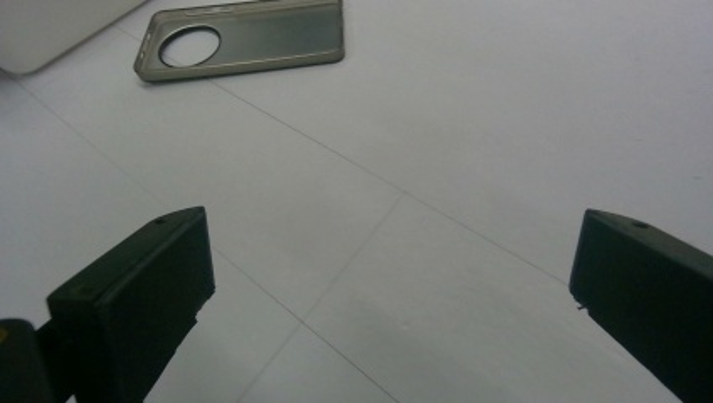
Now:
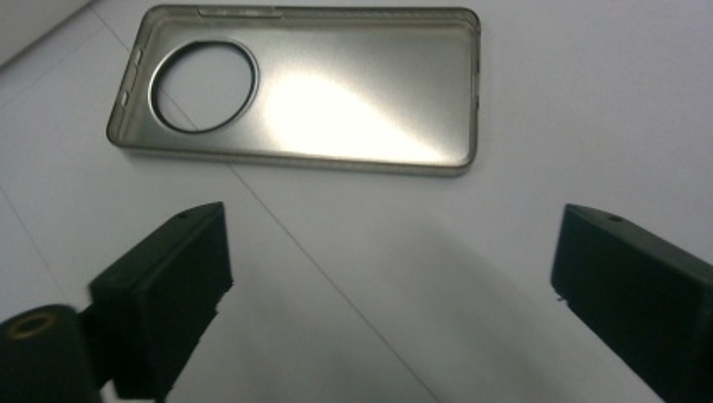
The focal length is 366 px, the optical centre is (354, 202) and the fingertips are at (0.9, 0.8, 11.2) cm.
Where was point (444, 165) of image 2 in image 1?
[327, 53]
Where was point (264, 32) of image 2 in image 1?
[224, 19]
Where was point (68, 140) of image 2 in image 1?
[104, 83]
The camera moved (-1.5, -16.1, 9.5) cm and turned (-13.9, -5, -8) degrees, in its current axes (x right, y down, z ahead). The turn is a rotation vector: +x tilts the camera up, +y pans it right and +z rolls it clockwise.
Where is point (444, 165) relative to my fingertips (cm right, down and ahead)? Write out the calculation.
In image 1: (327, 53)
Lens distortion: small
Without the rotation = (327, 53) rotated by (13.9, 5, 8) degrees = (388, -65)
Parallax in y = -65 - 165 = -230 px
Pixels from centre = -65 - 202 = -267 px
Depth = (focal length * move down - pixels from centre * move ahead) / parallax = (366 * (-16.1) - (-267) * 9.5) / (-230) = (-5892.6 - (-2536.5)) / (-230) = -3356.1 / (-230) = 14.6 cm
Right of the camera = (x - centre x) * depth / focal length = (444 - 354) * 14.6 / 366 = 3.6 cm
Down from the camera = (y - centre y) * depth / focal length = (165 - 202) * 14.6 / 366 = -1.5 cm
From the fingertips = (right, down, depth) - fingertips = (3.6, -1.5, 14.6) - (0.9, 0.8, 11.2) = (2.7, -2.3, 3.4) cm
If I closed now, would that point be between the fingertips? no
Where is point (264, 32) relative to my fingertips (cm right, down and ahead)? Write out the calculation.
In image 1: (224, 19)
Lens distortion: small
Without the rotation = (224, 19) rotated by (13.9, 5, 8) degrees = (276, -121)
Parallax in y = -121 - 32 = -153 px
Pixels from centre = -121 - 202 = -323 px
Depth = (focal length * move down - pixels from centre * move ahead) / parallax = (366 * (-16.1) - (-323) * 9.5) / (-153) = (-5892.6 - (-3068.5)) / (-153) = -2824.1 / (-153) = 18.5 cm
Right of the camera = (x - centre x) * depth / focal length = (264 - 354) * 18.5 / 366 = -4.5 cm
Down from the camera = (y - centre y) * depth / focal length = (32 - 202) * 18.5 / 366 = -8.6 cm
From the fingertips = (right, down, depth) - fingertips = (-4.5, -8.6, 18.5) - (0.9, 0.8, 11.2) = (-5.4, -9.4, 7.3) cm
If I closed now, would that point be between the fingertips? no
